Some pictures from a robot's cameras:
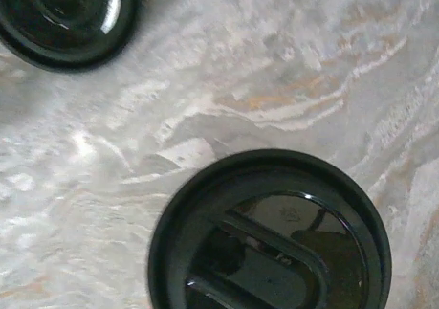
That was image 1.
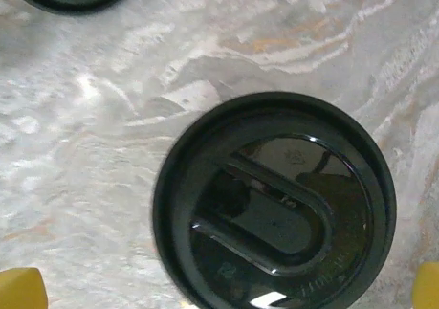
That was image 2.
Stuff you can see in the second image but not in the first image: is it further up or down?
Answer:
down
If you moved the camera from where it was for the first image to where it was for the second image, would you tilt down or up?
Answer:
down
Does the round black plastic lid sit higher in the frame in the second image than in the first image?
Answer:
yes
